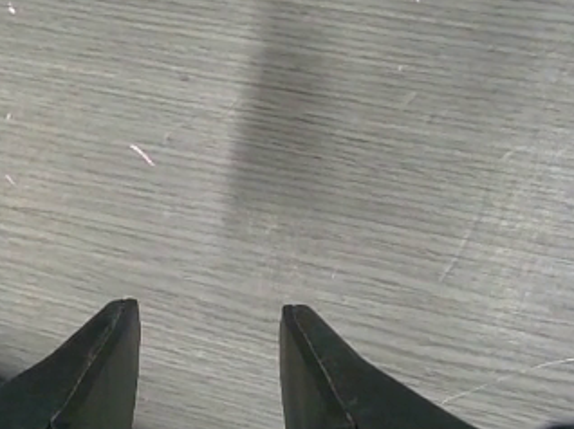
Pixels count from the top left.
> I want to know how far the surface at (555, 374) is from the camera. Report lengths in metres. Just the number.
0.230
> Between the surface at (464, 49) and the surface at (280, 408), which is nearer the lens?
surface at (464, 49)
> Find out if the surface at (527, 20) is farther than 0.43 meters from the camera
No.
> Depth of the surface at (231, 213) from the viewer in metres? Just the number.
0.228
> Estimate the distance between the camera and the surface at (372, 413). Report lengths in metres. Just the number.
0.086
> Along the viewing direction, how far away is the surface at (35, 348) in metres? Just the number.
0.252
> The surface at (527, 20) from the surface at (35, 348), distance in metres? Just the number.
0.195
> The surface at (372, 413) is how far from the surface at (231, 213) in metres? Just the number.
0.147
